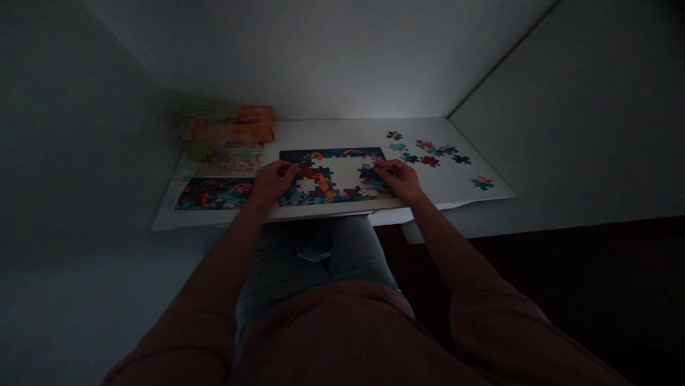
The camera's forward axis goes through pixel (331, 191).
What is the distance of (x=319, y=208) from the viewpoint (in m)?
0.391

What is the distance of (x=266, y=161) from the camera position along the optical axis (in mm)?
456

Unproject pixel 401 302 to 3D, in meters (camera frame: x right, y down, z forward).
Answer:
(0.160, 0.340, 0.380)

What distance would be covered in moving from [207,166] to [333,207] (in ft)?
1.164

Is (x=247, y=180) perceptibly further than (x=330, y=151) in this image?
No

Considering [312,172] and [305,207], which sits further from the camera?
[312,172]

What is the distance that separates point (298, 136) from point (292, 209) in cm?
31.0

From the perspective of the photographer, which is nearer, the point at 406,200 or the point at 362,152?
the point at 406,200

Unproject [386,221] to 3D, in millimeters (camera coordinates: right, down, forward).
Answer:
(284, 207, 852)

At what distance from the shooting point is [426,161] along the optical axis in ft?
1.635

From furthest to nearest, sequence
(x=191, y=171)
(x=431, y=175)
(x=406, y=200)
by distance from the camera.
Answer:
(x=431, y=175) → (x=191, y=171) → (x=406, y=200)

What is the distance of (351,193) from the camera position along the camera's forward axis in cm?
41.5

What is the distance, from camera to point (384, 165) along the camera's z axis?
387mm

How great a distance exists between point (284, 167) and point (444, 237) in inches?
15.47

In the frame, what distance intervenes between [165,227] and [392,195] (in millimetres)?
536

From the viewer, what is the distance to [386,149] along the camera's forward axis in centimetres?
51.5

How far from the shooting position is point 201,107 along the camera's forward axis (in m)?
0.433

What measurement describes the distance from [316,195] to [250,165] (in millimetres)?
212

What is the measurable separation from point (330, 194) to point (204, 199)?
0.292 metres

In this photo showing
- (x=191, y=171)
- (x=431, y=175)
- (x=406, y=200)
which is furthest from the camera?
(x=431, y=175)

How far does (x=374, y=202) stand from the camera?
0.418 meters

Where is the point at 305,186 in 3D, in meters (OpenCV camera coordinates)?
(-0.068, -0.014, 0.420)

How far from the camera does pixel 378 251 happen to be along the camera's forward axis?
0.501 metres
